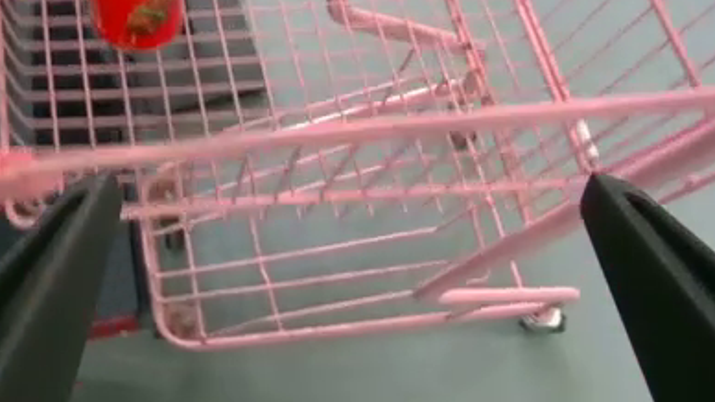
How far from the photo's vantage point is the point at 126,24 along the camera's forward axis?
40.3cm

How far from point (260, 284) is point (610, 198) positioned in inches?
34.70

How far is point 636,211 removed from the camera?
113 millimetres

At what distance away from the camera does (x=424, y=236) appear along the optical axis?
1044 millimetres

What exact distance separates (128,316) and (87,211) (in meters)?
0.80

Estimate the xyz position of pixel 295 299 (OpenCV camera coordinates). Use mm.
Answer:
(-100, 160, 971)

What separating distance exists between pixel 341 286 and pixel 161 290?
28.8cm

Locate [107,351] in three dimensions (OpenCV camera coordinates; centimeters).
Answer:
(-39.6, 23.9, 92.4)

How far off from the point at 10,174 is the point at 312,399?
0.76m

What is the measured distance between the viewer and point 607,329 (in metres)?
1.03

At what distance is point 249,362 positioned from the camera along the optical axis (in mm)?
949

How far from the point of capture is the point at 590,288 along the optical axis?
1.06 meters

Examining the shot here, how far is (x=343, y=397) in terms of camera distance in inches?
37.24

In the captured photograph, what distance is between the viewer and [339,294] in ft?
3.24

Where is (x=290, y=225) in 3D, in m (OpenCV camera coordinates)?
(-0.114, 0.043, 1.016)

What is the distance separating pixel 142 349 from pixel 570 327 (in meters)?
0.69

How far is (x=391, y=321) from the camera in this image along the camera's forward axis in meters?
0.88

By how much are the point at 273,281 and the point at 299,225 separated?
10.6cm
